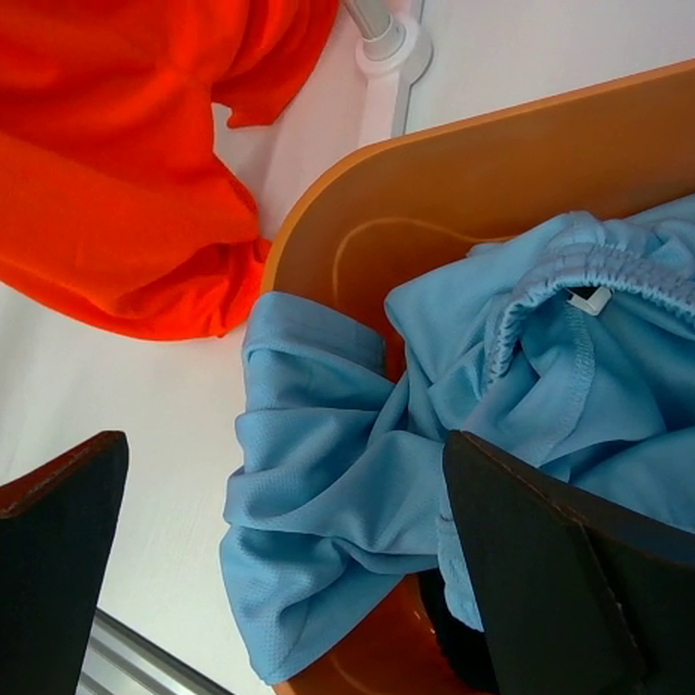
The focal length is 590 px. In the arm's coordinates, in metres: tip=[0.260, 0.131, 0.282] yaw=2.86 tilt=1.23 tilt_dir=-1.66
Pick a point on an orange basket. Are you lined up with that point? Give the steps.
Orange basket: at (621, 148)
Where the gripper would land if it went straight down: (487, 506)
Gap right in the image ≈ 0.101 m
Gap up in the image ≈ 0.148 m
Image right, in the arm's axes = (cos(yaw), sin(yaw)) = (cos(2.86), sin(2.86)) = (-0.961, 0.278)
Image up, in the arm's axes = (-sin(yaw), cos(yaw)) = (-0.278, -0.961)
Move = gap right × image right + gap up × image up = 0.101 × (-0.961, 0.278) + 0.148 × (-0.278, -0.961) = (-0.138, -0.114) m
New position = tip + move = (0.260, 0.131) + (-0.138, -0.114) = (0.122, 0.017) m
Distance to move = √((-0.138)² + (-0.114)²) = 0.179 m
Lined up (within 0.02 m)? 0.179 ≥ 0.02, so no
